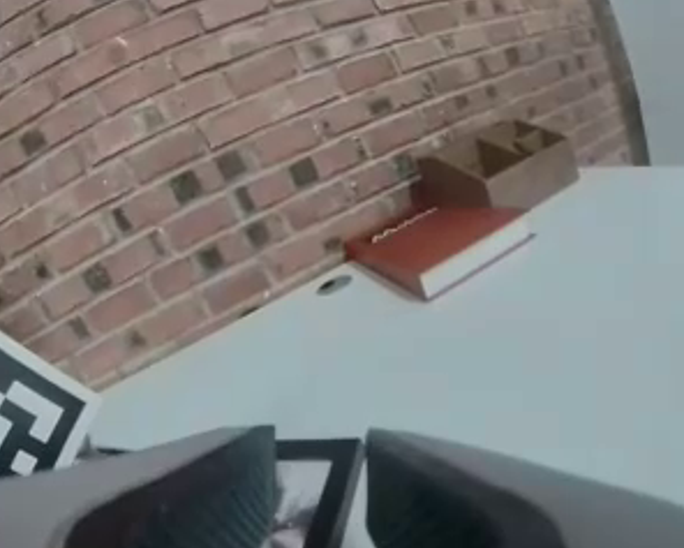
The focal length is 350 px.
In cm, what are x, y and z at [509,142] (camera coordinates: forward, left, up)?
(54.5, -28.8, 22.3)

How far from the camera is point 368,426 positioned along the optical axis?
247mm

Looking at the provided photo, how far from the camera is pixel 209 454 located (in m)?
0.08

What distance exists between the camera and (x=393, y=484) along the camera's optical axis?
0.09 m

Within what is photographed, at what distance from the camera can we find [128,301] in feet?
1.59

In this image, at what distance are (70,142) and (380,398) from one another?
53.4 centimetres

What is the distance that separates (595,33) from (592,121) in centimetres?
25.5

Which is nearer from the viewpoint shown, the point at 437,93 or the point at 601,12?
the point at 437,93

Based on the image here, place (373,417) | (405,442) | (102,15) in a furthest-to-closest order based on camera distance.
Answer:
(102,15) → (373,417) → (405,442)

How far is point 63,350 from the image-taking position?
0.46 m

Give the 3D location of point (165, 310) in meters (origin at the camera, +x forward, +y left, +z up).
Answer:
(0.508, 0.276, -0.059)

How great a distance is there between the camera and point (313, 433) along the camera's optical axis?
263mm

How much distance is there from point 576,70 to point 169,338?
3.496 ft

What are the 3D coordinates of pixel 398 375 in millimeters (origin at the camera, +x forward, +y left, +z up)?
(286, -48, -85)

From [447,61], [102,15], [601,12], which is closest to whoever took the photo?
[102,15]

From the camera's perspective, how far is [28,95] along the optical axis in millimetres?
368

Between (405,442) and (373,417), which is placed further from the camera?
(373,417)

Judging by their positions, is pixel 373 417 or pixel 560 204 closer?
pixel 373 417

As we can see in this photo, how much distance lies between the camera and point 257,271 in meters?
0.55

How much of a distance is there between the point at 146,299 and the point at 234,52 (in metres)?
0.41

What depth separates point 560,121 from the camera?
2.314 ft

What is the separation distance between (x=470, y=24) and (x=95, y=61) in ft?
2.20

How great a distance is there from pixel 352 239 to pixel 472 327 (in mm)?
310
